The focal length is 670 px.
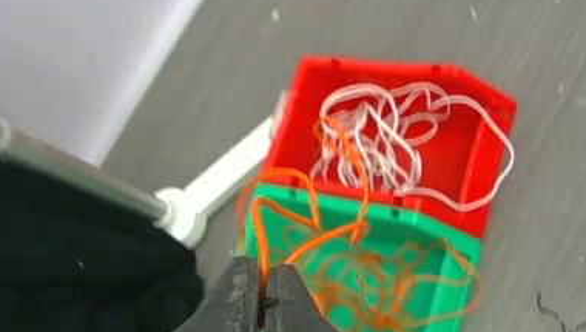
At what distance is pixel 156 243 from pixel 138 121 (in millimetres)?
197

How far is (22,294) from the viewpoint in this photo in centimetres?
50.8

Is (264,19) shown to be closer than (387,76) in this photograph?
No

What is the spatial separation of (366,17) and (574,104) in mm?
219

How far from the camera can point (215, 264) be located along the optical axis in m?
0.64

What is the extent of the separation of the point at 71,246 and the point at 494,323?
0.34 meters

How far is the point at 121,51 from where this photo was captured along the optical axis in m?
0.74

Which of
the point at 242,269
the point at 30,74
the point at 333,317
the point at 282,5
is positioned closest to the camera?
the point at 242,269

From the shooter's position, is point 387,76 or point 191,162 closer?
point 387,76

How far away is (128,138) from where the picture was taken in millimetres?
744

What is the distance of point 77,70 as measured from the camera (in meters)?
0.71

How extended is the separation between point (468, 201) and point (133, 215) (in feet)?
0.93

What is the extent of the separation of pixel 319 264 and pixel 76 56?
343 millimetres

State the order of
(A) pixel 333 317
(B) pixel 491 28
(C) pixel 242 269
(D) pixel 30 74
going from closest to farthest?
(C) pixel 242 269 → (A) pixel 333 317 → (B) pixel 491 28 → (D) pixel 30 74

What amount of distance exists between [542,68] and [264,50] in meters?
0.28

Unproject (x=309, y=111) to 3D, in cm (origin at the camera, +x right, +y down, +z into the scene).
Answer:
(1.3, -4.7, 59.1)

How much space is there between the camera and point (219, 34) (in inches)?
29.37

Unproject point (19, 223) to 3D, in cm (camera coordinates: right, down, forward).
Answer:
(-20.3, 4.2, 48.4)

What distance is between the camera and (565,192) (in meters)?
0.54

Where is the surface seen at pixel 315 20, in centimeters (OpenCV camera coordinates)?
(2.2, -15.0, 69.9)

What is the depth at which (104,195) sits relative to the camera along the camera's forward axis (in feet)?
1.76

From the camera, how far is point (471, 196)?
0.52m

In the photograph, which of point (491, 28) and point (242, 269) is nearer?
point (242, 269)
